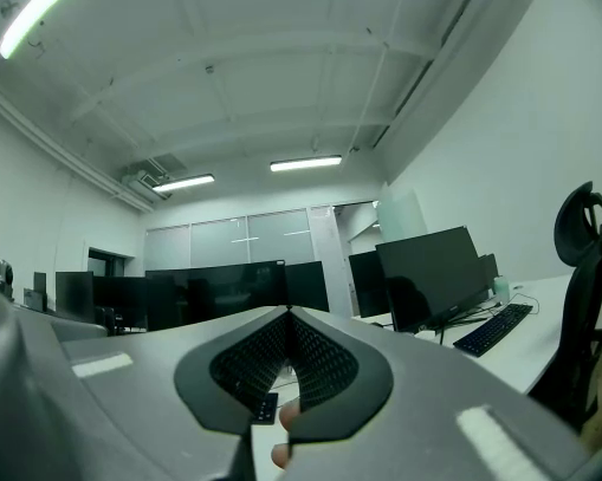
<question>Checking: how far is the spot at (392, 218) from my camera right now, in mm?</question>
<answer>2765 mm.</answer>
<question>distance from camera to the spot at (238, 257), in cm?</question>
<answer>308.2 cm.</answer>
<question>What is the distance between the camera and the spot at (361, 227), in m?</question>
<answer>3.420 m.</answer>
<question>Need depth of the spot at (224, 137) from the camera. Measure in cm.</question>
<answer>243.7 cm.</answer>
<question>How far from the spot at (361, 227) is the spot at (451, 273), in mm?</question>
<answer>2808 mm.</answer>
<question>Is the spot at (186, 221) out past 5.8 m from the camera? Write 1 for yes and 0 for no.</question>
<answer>0</answer>
